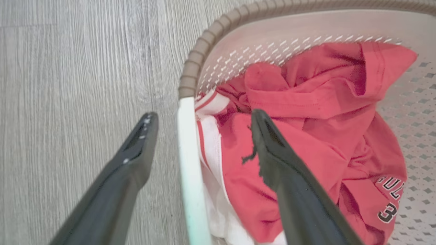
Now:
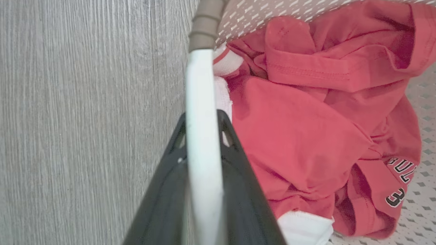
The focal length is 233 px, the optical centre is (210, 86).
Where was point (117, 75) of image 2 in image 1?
[121, 118]
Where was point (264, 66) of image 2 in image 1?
[247, 104]
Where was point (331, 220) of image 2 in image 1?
hidden
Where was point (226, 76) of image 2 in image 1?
[216, 114]
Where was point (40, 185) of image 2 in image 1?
[58, 221]
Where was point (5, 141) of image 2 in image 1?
[29, 183]
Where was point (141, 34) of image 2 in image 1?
[141, 82]
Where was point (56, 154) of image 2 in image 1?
[72, 192]
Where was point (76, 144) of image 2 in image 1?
[89, 182]
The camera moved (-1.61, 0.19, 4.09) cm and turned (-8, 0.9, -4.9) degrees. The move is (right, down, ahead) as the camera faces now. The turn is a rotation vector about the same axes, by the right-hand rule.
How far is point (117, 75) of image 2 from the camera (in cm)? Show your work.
Match in image 1: (121, 118)
Lens distortion: small
Without the rotation = (121, 118) rotated by (8, -0.9, 4.9) degrees = (116, 78)
Parallax in y = 78 - 75 = 3 px, too small to triangulate
Estimated depth ≈ 23.0 cm
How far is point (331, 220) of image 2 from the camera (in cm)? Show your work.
Match in image 1: hidden, so can't triangulate
Estimated depth ≈ 20.3 cm
